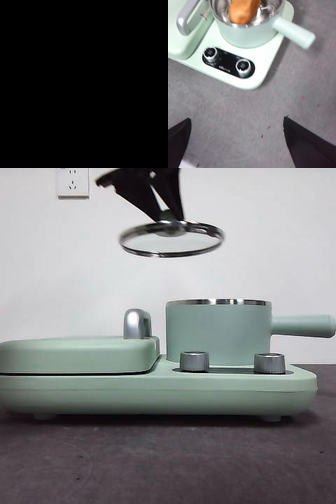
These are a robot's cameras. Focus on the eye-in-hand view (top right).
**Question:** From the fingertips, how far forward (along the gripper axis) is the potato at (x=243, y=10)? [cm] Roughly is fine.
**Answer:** Depth-wise, along the approach, the potato at (x=243, y=10) lies in front of the fingers by 25 centimeters.

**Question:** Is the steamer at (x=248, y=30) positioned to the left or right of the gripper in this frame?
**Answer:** Horizontally, the steamer at (x=248, y=30) is offset from the gripper to the right.

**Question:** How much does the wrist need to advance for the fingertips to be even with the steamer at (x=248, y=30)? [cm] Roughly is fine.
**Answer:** The along-axis distance from the fingertips to the steamer at (x=248, y=30) works out to 23 centimeters.

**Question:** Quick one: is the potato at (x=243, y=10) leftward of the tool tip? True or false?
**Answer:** false

